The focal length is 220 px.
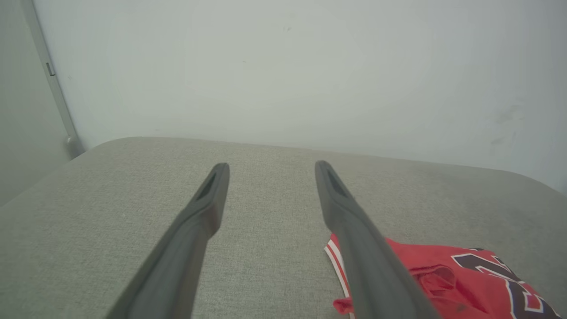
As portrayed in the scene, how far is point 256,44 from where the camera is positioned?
0.576 meters

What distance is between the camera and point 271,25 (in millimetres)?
554

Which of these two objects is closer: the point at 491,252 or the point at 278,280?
the point at 278,280

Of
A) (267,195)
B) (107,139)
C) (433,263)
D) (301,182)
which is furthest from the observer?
(107,139)

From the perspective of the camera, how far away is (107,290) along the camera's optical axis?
0.199m

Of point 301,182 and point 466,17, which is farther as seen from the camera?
point 466,17

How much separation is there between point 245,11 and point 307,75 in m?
0.224

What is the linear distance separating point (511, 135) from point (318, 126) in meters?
0.667

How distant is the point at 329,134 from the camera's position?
2.291 ft

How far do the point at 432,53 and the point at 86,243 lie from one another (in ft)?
2.682

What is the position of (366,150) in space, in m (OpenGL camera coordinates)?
(0.283, 0.004, -0.727)

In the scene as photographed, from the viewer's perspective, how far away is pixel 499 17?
0.542 meters

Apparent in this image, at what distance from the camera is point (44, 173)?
61.5 cm

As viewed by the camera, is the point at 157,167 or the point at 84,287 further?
the point at 157,167

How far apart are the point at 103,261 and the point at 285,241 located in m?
0.199

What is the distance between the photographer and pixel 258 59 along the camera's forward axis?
1.943 ft

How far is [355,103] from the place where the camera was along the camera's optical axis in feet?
2.137

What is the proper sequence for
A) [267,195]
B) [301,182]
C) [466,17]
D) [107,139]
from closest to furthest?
[267,195] < [301,182] < [466,17] < [107,139]

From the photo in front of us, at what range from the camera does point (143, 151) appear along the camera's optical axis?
1.438 ft

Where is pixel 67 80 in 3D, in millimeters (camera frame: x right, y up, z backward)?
(-645, 214, -625)

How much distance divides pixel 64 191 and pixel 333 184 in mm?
419

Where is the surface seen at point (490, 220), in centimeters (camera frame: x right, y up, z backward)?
(33.6, -11.2, -33.6)

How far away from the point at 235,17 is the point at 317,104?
1.038 feet
